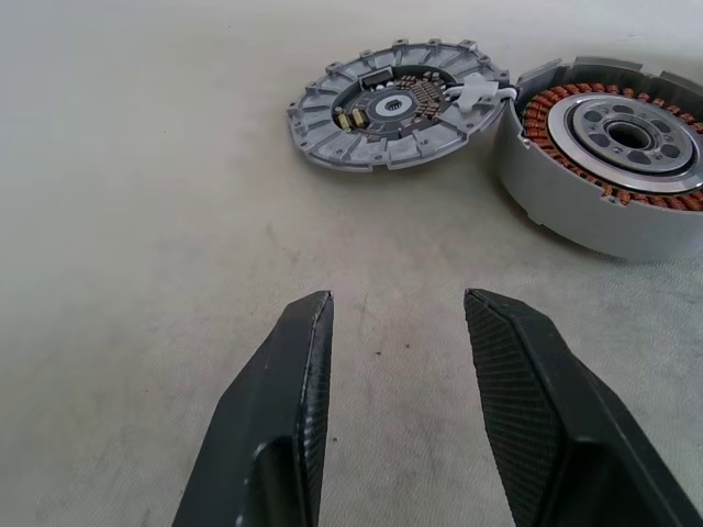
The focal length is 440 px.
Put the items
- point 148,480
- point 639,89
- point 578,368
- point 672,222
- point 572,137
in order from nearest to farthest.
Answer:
point 578,368
point 148,480
point 672,222
point 572,137
point 639,89

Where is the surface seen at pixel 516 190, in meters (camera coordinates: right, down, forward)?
(0.058, -0.026, 0.152)

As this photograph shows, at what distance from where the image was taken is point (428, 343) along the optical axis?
0.125 m

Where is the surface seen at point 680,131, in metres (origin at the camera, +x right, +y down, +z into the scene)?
(0.119, -0.049, 0.156)

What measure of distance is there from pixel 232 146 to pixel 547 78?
0.131 meters

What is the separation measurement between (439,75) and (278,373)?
156 mm

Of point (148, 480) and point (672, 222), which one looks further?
point (672, 222)

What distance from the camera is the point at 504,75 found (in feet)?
0.534

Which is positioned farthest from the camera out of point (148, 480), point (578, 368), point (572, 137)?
point (572, 137)

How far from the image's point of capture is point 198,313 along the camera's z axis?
0.128 meters

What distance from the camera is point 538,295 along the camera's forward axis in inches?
5.37

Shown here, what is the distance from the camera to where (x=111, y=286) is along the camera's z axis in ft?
0.437

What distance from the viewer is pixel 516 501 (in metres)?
0.081

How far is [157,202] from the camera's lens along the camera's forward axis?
0.510 feet

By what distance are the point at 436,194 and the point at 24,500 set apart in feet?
0.483

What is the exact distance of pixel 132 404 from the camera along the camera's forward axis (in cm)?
11.1

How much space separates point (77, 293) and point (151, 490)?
65mm

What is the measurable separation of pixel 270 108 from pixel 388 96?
52 mm

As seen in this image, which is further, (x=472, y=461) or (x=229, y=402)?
(x=472, y=461)

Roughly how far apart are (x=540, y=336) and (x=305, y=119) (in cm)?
13.5

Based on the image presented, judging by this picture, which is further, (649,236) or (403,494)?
(649,236)

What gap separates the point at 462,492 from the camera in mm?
101

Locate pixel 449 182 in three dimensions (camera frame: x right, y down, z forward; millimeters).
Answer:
(38, -32, 168)
